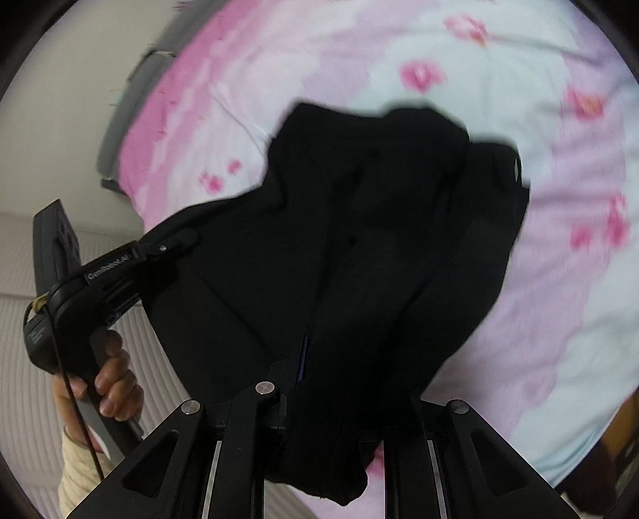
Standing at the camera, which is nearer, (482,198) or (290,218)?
(482,198)

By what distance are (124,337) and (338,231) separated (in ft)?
3.910

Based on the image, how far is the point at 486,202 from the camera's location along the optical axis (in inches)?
6.07

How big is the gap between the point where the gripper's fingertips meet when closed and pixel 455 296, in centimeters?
8.4

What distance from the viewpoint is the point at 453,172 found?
16.6cm

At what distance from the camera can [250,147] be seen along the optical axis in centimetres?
38.5

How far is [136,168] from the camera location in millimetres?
818

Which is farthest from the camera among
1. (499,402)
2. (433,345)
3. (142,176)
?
(142,176)

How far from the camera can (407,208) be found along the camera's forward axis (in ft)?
0.550

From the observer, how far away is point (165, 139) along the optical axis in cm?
71.5

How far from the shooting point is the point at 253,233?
0.220 m

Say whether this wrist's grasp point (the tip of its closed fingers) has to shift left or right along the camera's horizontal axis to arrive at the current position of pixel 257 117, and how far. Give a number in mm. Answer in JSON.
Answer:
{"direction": "left", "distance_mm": 123}

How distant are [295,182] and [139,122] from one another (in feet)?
4.198

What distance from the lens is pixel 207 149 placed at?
1.520 feet

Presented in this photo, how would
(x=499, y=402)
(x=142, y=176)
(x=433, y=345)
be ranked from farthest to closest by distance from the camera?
(x=142, y=176)
(x=499, y=402)
(x=433, y=345)

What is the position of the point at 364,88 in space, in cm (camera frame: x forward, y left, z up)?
(27.5, -6.0, 26.7)

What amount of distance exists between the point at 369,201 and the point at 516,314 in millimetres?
188

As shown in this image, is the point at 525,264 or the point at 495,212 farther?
the point at 525,264

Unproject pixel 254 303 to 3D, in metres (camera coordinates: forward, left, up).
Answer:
(0.196, 0.056, -0.023)

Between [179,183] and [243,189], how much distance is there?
31.0cm

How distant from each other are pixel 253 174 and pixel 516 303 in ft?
1.349

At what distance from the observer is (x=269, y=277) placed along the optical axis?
0.200 m

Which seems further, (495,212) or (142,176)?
(142,176)

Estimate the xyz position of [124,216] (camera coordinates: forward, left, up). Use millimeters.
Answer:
(1476, 1610, 477)

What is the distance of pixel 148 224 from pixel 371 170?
82.6 cm

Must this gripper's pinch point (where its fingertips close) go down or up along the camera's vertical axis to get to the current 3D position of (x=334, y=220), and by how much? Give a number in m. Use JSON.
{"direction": "up", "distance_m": 0.081}

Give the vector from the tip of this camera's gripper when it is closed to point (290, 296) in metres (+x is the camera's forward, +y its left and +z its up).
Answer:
(0.059, 0.026, 0.020)
